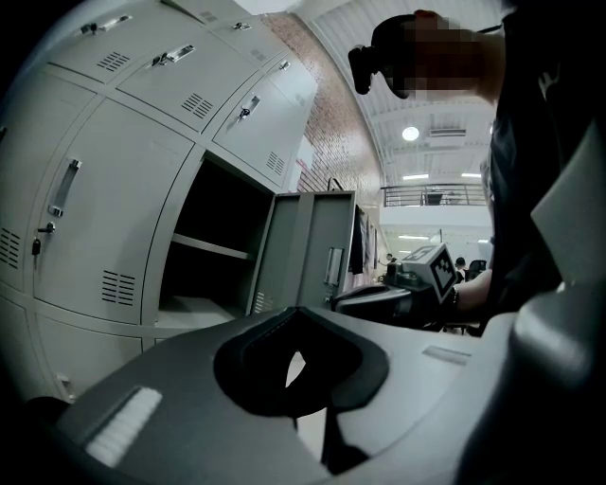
[INFO] sensor-to-door seen at (308, 246) distance: 37 cm.
[INFO] depth of the spot at (394, 164): 383 cm.
[INFO] the spot at (287, 278) z-depth: 37 cm.
[INFO] distance from the spot at (341, 175) to the door seen at (308, 246): 198 cm.
[INFO] more distant of the spot at (421, 163) / the spot at (341, 175): The spot at (421, 163).
